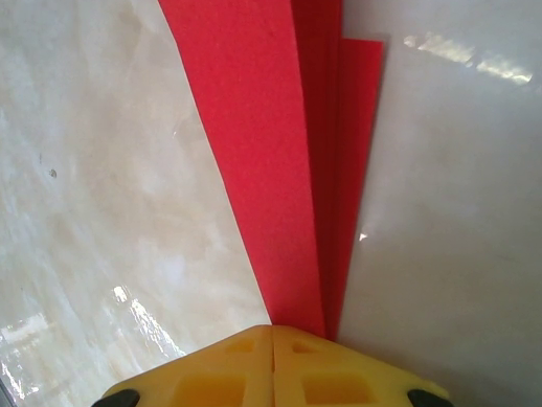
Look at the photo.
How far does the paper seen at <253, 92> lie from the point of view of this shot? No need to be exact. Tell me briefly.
3 inches from the camera.
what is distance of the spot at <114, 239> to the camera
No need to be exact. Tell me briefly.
Its depth is about 5 inches.
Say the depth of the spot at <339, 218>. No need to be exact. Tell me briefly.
The camera is 3 inches from the spot at <339, 218>.
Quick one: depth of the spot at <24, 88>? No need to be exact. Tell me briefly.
Maybe 6 inches.
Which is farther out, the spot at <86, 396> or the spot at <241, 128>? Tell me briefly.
Looks like the spot at <86, 396>.
